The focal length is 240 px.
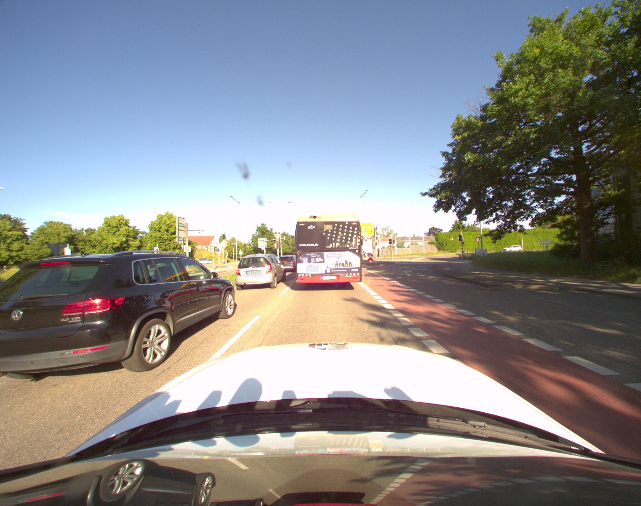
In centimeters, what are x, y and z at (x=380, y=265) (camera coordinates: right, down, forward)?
(566, 142, 2461)

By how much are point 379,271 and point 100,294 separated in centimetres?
1698

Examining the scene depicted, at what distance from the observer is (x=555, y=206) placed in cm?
1492

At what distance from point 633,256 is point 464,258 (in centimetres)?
1874

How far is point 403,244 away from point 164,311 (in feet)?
248

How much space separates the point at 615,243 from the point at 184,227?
39.3 m

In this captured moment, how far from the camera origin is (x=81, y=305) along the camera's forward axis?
2786mm

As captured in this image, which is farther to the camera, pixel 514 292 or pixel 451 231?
pixel 451 231

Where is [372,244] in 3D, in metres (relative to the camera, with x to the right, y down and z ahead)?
(10.32, -1.43, 52.70)

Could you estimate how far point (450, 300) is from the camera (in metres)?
7.33

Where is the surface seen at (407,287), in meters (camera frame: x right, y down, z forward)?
(3.49, 1.51, 10.15)

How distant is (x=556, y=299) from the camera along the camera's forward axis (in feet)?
23.7

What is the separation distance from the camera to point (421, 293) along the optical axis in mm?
8609

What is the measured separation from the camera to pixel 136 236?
68.7 meters

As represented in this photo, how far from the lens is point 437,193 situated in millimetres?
14279

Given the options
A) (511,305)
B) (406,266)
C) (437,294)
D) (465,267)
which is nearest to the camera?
(511,305)

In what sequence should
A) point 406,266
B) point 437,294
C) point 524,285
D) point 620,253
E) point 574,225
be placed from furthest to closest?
point 406,266 → point 574,225 → point 620,253 → point 524,285 → point 437,294

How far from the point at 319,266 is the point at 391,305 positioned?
11.0ft

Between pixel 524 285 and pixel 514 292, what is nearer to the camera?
pixel 514 292

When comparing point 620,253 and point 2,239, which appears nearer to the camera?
point 620,253

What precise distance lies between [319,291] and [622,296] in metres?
9.23

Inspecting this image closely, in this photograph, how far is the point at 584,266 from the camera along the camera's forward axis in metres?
11.1

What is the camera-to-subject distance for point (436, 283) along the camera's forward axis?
11.3 meters
